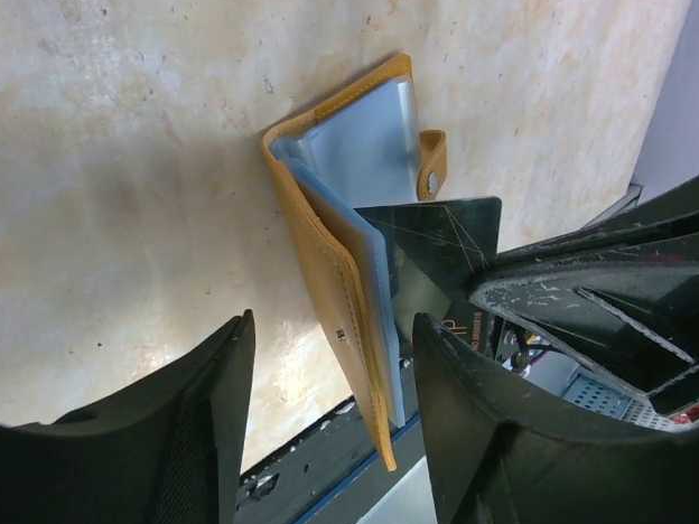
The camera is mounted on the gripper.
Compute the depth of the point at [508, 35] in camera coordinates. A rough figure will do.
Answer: Approximately 27 cm
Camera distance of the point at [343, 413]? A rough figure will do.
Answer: Approximately 28 cm
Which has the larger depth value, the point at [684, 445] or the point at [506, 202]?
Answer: The point at [506, 202]
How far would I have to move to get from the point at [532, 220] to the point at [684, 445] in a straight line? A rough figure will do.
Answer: Approximately 40 cm
